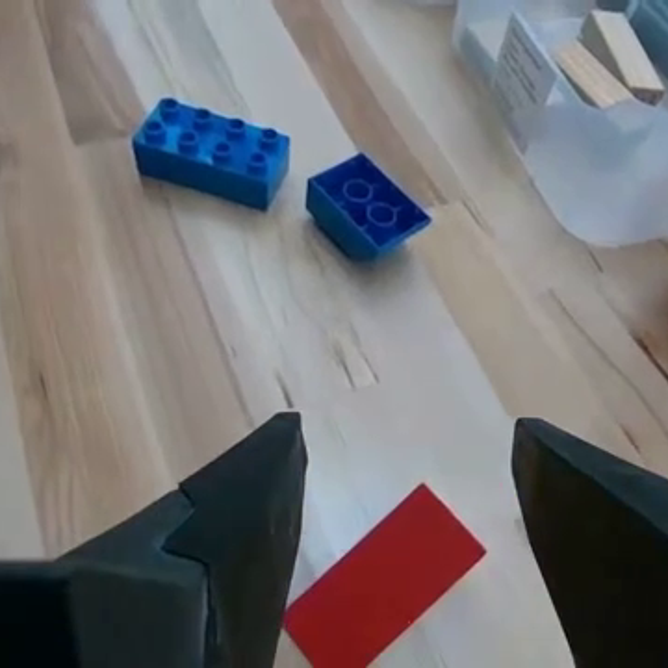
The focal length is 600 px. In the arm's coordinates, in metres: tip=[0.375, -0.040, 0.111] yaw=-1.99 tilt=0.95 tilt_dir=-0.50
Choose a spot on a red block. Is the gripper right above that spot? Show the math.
Red block: at (390, 578)
Spot straight below the gripper: (354, 573)
Offset right in the image ≈ 0.012 m
Offset up in the image ≈ -0.001 m
Image right, in the arm's axes = (cos(yaw), sin(yaw)) = (cos(-1.99), sin(-1.99)) = (-0.407, -0.913)
Image up, in the arm's axes = (-sin(yaw), cos(yaw)) = (0.913, -0.407)
Move = offset right * image right + offset up * image up = 0.012 * (-0.407, -0.913) + (-0.001) * (0.913, -0.407) = (-0.006, -0.011) m
Target = tip + move = (0.375, -0.040) + (-0.006, -0.011) = (0.369, -0.051) m
Distance to move = sqrt((-0.006)^2 + (-0.011)^2) = 0.013 m
Lined up (within 0.02 m)? 0.013 < 0.02, so yes
